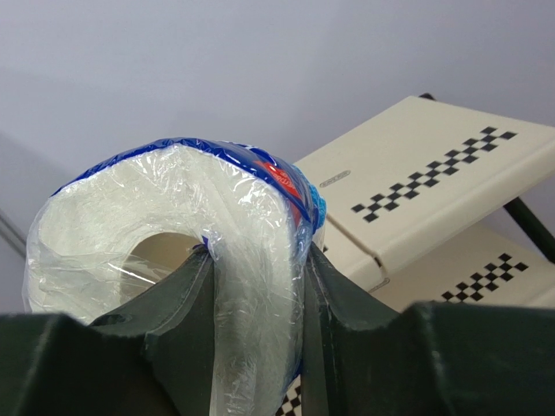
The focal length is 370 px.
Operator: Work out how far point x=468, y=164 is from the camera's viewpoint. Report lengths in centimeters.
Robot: Its depth is about 38.8 centimeters.
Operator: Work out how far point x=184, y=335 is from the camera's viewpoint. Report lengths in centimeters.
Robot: Its depth is about 8.0 centimeters.
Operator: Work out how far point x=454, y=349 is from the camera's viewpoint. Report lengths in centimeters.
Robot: Its depth is about 3.3 centimeters.
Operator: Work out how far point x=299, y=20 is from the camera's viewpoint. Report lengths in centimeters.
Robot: Its depth is about 56.6 centimeters.
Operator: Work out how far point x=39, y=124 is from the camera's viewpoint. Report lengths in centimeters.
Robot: Its depth is about 69.1 centimeters.
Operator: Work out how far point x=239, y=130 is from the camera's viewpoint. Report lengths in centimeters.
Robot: Its depth is about 67.0 centimeters.
